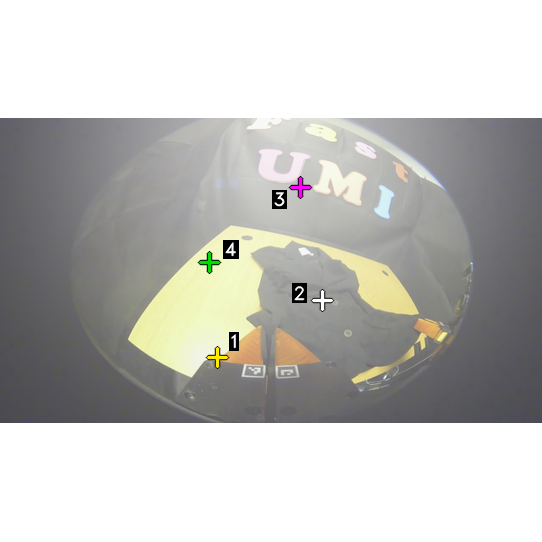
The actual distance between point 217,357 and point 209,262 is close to 0.317 m.
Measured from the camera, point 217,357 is 0.183 m away.
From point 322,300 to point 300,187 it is 0.721 m.
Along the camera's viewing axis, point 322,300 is 0.334 m out.
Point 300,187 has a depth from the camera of 0.632 m.
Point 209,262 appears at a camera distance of 0.398 m.
